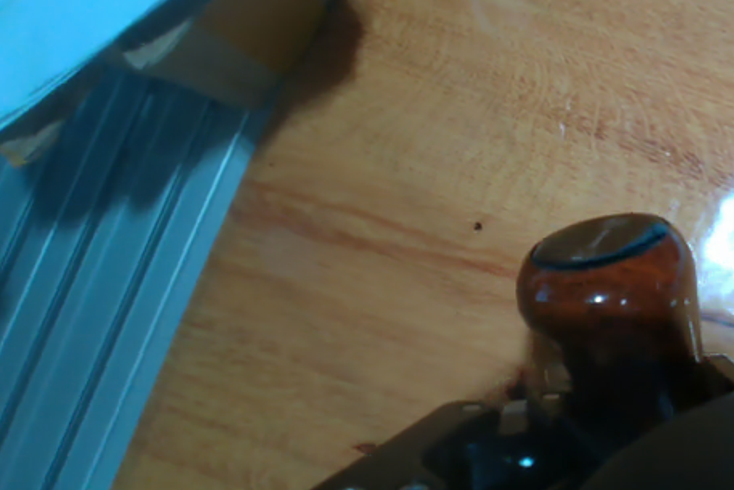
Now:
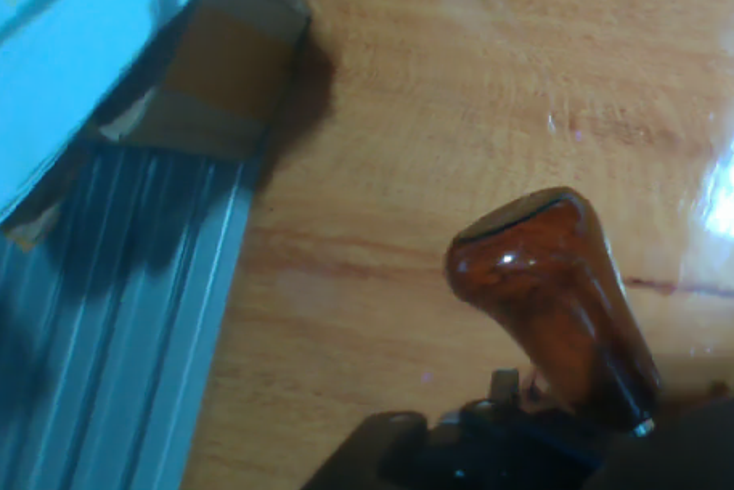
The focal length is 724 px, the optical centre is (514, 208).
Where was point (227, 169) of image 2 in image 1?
[230, 115]
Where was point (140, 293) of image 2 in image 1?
[118, 226]
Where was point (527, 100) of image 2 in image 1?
[557, 99]
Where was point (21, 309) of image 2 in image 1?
out of view
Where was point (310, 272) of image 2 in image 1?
[305, 235]
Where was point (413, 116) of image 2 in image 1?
[437, 95]
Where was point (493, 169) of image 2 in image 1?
[512, 163]
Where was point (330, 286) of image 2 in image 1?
[323, 253]
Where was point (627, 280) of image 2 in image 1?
hidden
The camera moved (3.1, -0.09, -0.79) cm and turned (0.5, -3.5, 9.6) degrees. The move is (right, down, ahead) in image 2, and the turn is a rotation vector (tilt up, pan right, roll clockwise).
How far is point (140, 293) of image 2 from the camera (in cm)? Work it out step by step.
Same point in image 1: (118, 226)
Lens distortion: small
Without the rotation = (118, 226) rotated by (-0.5, 3.5, -9.6) degrees = (182, 292)
Disparity in x = 182 - 140 = 42 px
Pixels from centre = 182 - 514 = -332 px
Depth = (focal length × move right - pixels from centre × move ahead) / disparity = (724 × 3.1 - (-332) × (-0.79)) / 42 = (2244.4 - 262.28) / 42 = 1982.12 / 42 = 47.2 cm
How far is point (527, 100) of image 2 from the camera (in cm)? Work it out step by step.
Same point in image 1: (557, 99)
Lens distortion: small
Without the rotation = (557, 99) rotated by (-0.5, 3.5, -9.6) degrees = (583, 96)
Disparity in x = 583 - 527 = 56 px
Pixels from centre = 583 - 514 = 69 px
Depth = (focal length × move right - pixels from centre × move ahead) / disparity = (724 × 3.1 - 69 × (-0.79)) / 56 = (2244.4 - (-54.51)) / 56 = 2298.91 / 56 = 41.1 cm
